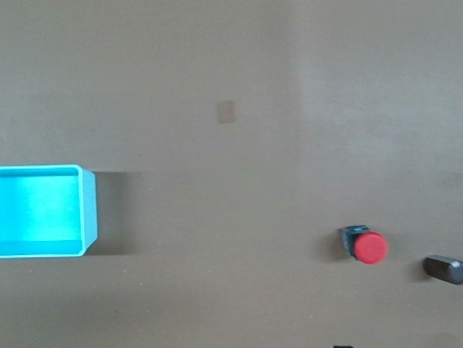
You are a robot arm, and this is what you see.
Planning a pinch grasp on the red button: how wide is it? Tell me briefly.
Answer:
A gripper closing on the red button needs an opening of about 39 millimeters.
